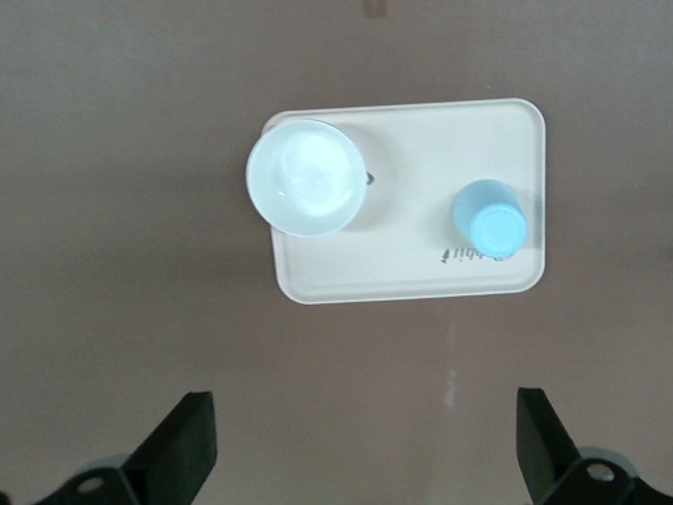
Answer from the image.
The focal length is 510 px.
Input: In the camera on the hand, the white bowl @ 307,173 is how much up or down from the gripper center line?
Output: I'd say 63 mm up.
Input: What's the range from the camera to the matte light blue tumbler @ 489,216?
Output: About 488 mm from the camera.
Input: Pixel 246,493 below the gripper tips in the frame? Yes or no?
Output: Yes.
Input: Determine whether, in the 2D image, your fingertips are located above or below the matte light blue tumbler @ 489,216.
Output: In the 2D image, the fingertips are below the matte light blue tumbler @ 489,216.
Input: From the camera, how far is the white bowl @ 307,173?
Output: The white bowl @ 307,173 sits about 546 mm away.
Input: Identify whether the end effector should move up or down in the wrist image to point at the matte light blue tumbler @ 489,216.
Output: Move the hand up.
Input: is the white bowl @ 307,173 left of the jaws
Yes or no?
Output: yes
